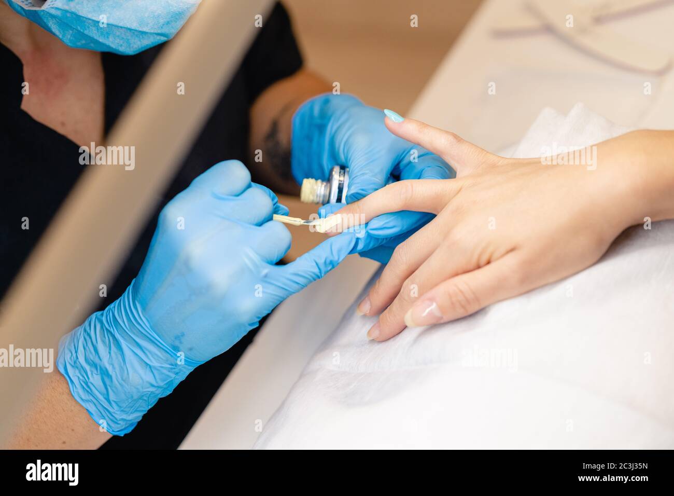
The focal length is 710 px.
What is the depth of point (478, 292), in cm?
39.8
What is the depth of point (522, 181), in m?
0.41
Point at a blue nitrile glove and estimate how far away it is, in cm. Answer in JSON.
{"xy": [188, 296], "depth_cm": 41.8}
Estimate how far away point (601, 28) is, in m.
0.58
